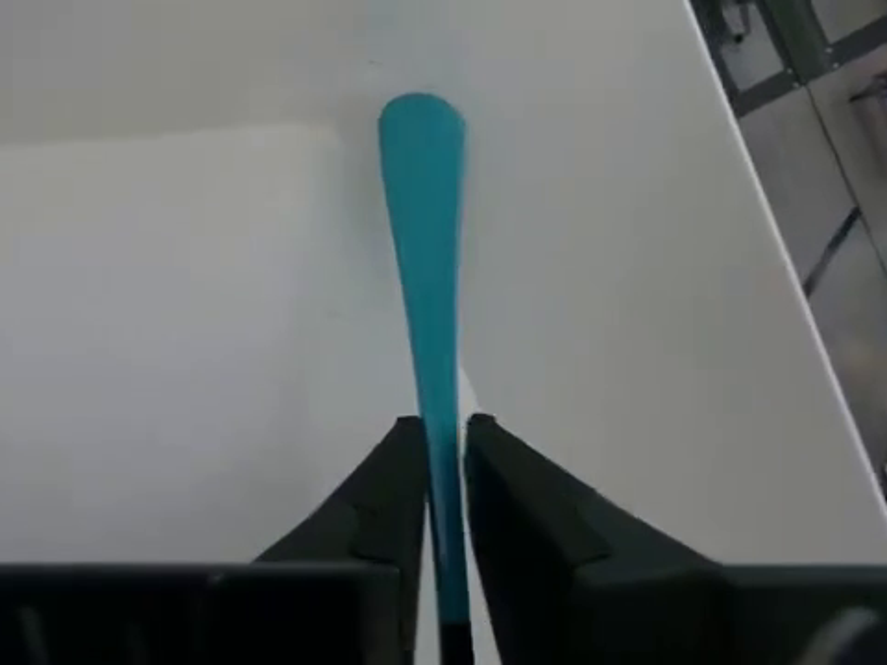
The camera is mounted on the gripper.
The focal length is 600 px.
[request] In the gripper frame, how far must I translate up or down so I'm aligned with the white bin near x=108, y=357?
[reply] Up by 14 mm.
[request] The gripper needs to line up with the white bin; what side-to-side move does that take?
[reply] Left by 62 mm.
